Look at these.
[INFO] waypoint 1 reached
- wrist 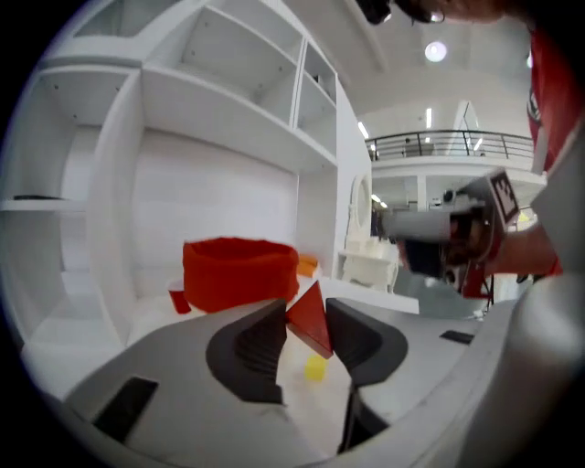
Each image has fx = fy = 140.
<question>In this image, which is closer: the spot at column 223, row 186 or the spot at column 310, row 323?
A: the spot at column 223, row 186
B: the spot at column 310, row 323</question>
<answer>B</answer>
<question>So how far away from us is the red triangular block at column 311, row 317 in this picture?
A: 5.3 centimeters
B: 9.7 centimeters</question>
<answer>B</answer>
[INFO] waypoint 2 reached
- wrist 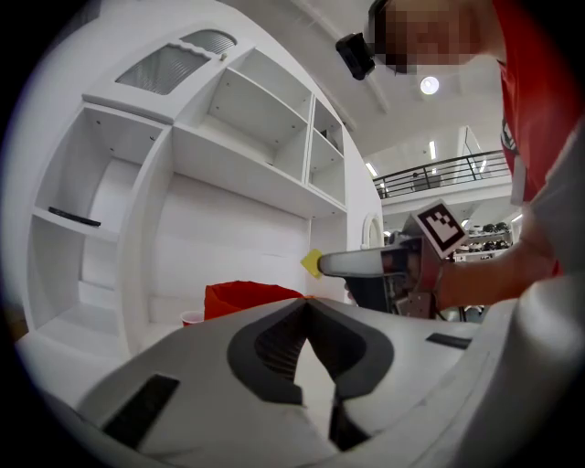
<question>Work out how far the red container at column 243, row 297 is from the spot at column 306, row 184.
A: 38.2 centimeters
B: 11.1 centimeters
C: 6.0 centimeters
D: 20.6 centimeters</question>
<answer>A</answer>
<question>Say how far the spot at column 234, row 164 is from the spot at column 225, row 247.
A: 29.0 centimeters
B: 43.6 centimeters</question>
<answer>A</answer>
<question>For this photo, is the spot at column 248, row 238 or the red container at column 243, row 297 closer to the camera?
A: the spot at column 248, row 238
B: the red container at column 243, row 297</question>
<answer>B</answer>
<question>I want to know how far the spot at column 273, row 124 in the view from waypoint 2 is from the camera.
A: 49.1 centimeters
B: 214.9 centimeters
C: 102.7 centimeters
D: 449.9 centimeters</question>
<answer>A</answer>
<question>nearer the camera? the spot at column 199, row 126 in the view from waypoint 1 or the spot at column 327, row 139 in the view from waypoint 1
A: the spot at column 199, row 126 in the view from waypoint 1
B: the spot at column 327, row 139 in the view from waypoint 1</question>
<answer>A</answer>
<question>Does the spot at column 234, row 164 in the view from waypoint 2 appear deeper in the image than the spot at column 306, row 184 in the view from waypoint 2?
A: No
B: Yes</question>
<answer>A</answer>
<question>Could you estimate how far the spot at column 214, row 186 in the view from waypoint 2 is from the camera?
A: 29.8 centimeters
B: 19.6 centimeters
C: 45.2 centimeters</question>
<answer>C</answer>
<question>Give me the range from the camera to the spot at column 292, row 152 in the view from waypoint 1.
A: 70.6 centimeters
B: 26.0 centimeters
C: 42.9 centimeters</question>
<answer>C</answer>
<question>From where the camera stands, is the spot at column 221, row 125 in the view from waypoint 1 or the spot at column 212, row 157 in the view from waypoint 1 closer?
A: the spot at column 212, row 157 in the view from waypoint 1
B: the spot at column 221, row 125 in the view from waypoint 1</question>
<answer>B</answer>
